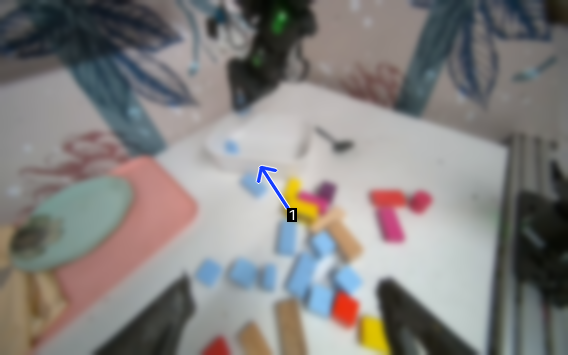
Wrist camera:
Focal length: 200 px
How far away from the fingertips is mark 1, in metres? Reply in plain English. I'd put it at 0.354 meters.
